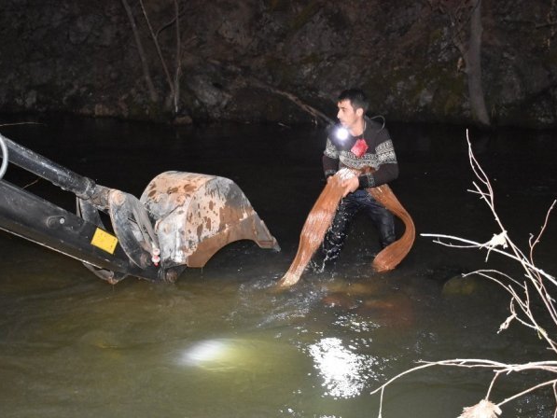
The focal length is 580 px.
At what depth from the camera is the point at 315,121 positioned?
57.8ft

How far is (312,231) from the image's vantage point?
606cm

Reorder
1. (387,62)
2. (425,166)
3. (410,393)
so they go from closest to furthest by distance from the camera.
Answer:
(410,393) → (425,166) → (387,62)

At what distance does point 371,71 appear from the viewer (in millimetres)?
18754

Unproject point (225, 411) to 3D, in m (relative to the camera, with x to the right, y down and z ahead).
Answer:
(-0.37, 1.41, 4.05)

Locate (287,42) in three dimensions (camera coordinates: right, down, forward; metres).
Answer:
(0.33, -5.87, 20.58)

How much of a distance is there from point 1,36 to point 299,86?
13.4 metres

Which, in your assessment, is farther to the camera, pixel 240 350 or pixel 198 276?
pixel 198 276

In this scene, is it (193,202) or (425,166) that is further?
(425,166)

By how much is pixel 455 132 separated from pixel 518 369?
13.8 meters

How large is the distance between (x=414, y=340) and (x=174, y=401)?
82.6 inches

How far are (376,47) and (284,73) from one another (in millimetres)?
3204

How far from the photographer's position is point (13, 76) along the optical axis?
22901 millimetres

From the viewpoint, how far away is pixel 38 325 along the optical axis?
5.29 meters

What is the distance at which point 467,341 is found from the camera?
4.96m

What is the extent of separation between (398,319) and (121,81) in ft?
60.6

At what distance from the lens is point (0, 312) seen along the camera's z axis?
5538 mm

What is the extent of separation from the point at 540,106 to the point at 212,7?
12.2 metres

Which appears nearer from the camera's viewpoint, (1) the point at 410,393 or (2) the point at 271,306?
(1) the point at 410,393

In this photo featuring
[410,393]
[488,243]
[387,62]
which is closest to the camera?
[488,243]

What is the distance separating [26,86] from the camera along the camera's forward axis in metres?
22.6

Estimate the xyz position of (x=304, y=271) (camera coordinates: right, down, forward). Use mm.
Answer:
(290, 689, 6479)

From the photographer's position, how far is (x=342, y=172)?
19.1 feet
